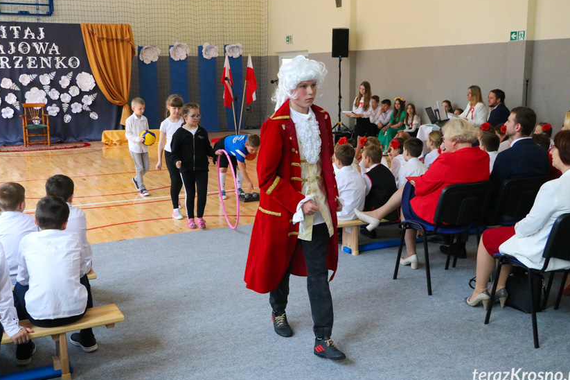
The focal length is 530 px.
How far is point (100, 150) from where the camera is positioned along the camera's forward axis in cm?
1177

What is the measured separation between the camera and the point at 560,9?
304 inches

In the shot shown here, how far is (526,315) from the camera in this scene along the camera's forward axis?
340cm

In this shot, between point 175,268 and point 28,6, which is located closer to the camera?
point 175,268

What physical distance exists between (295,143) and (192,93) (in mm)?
12511

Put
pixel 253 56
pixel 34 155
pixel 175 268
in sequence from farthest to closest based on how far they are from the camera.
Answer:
pixel 253 56
pixel 34 155
pixel 175 268

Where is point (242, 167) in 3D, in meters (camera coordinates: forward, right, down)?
(6.28, -0.50, -0.27)

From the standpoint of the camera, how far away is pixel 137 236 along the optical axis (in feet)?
17.4

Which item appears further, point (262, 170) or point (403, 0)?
point (403, 0)

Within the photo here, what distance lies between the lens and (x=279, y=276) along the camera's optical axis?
2941 mm

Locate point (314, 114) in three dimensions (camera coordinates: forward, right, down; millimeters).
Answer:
(2916, 165, -420)

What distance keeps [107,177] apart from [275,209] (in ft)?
21.2

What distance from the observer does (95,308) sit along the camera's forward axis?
2.90m

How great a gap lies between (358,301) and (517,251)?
3.70ft

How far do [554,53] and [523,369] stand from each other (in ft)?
21.5

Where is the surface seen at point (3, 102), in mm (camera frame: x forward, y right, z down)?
(12345, -6558, -2028)

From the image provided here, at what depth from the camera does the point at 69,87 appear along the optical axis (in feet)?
42.2

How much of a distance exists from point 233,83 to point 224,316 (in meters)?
12.1

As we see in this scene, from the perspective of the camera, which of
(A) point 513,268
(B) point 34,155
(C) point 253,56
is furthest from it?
(C) point 253,56

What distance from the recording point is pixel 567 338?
3100mm

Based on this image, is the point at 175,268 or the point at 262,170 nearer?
the point at 262,170

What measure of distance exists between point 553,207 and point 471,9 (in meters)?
7.17

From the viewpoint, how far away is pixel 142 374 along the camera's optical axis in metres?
2.80
